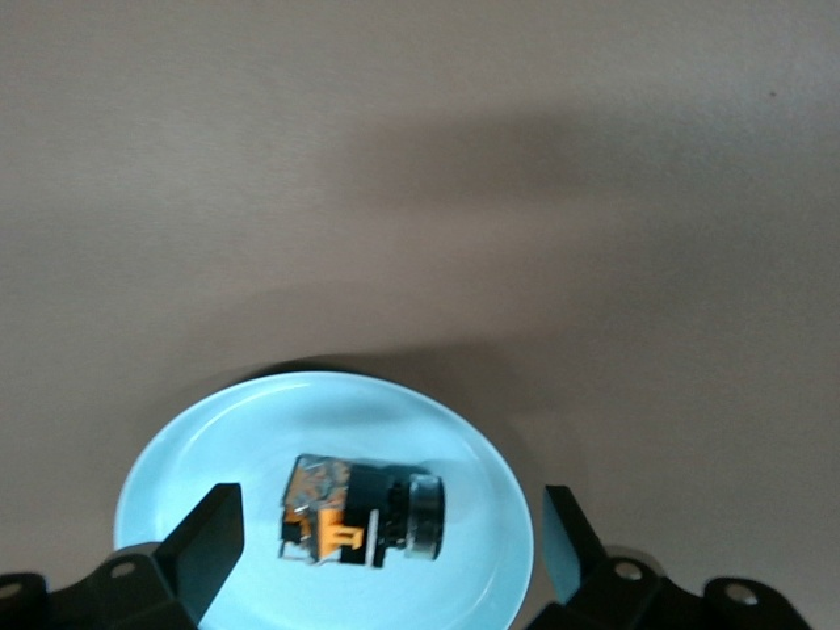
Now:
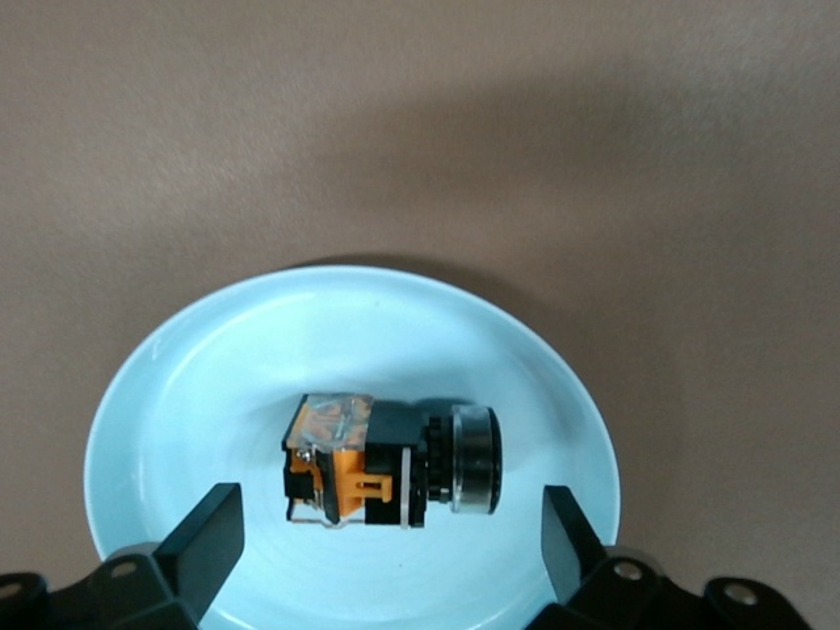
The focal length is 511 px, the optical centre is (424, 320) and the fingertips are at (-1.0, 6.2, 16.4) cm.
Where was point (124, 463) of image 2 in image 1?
[148, 511]
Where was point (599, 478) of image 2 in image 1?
[518, 540]
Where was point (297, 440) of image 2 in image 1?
[292, 498]
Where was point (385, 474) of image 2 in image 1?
[358, 527]
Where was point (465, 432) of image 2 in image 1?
[419, 497]
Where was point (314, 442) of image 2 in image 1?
[305, 502]
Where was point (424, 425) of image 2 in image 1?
[389, 489]
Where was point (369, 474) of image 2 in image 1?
[345, 526]
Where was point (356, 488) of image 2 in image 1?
[334, 537]
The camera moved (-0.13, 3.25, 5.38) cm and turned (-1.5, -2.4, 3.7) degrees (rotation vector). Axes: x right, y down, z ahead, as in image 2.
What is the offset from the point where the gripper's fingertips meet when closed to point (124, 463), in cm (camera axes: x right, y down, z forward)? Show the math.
Same point in image 1: (148, 511)
Lens distortion: small
With the camera's turn undone = (148, 511) rotated by (1.5, 2.4, -3.7) degrees = (189, 508)
Disparity in x = 189 - 124 = 65 px
Pixels from centre = 189 - 424 = -235 px
Depth = (focal length * move right - pixels from centre * move ahead) / disparity = (511 * (-0.13) - (-235) * 5.38) / 65 = (-66.43 - (-1264.3)) / 65 = 1197.87 / 65 = 18.4 cm
Right of the camera ≈ -11.0 cm
Down from the camera ≈ 5.2 cm
Offset = (right, down, depth) - fingertips = (-11.0, 5.2, 18.4) - (-1.0, 6.2, 16.4) = (-10.0, -1.0, 2.0) cm
Would closing now pinch that exact spot? no
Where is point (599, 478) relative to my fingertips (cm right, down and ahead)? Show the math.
Same point in image 1: (518, 540)
Lens distortion: small
With the camera's turn undone = (518, 540) rotated by (1.5, 2.4, -3.7) degrees = (553, 519)
Disparity in x = 553 - 599 = -46 px
Pixels from centre = 553 - 424 = 129 px
Depth = (focal length * move right - pixels from centre * move ahead) / disparity = (511 * (-0.13) - 129 * 5.38) / (-46) = (-66.43 - 694.02) / (-46) = -760.45 / (-46) = 16.5 cm
Right of the camera = (x - centre x) * depth / focal length = (599 - 424) * 16.5 / 511 = 5.7 cm
Down from the camera = (y - centre y) * depth / focal length = (478 - 320) * 16.5 / 511 = 5.1 cm
Offset = (right, down, depth) - fingertips = (5.7, 5.1, 16.5) - (-1.0, 6.2, 16.4) = (6.7, -1.1, 0.1) cm
Would closing now pinch that exact spot? no
